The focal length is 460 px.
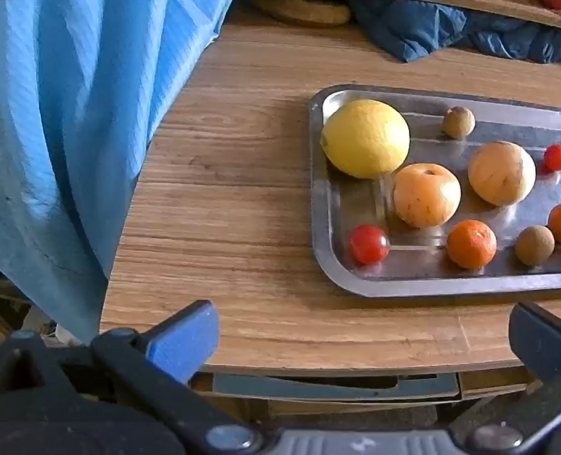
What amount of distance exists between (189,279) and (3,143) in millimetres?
172

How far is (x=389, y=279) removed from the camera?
28.1cm

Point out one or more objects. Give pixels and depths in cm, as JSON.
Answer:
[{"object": "brown wood-grain desk", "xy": [225, 193], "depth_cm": 32.1}, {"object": "big round yellow citrus", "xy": [365, 137], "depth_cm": 29.5}, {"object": "pale orange apple-like fruit", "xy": [426, 194], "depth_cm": 27.8}, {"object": "small red cherry tomato", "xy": [368, 245], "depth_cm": 27.6}, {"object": "rectangular stainless steel tray", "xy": [326, 248], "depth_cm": 27.8}]

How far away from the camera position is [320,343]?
25.5 cm

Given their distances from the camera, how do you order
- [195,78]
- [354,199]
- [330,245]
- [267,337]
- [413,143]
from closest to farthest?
1. [267,337]
2. [330,245]
3. [354,199]
4. [413,143]
5. [195,78]

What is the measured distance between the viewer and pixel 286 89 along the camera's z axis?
39.9 cm

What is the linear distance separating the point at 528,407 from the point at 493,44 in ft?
1.645

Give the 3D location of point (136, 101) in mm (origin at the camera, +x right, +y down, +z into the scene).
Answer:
(-106, -88, 307)

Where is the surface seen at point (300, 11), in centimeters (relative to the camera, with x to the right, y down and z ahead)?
(1.5, -23.3, 45.6)

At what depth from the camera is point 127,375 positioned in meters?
0.081

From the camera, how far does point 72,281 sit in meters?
0.426

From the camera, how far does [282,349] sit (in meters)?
0.253

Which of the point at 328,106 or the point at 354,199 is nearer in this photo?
the point at 354,199

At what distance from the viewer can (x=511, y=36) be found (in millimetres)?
447

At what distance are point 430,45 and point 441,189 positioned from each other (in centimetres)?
24.0

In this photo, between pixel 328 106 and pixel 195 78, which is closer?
pixel 328 106

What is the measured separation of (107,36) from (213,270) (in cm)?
18.4

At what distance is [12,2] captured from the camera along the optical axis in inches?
8.50
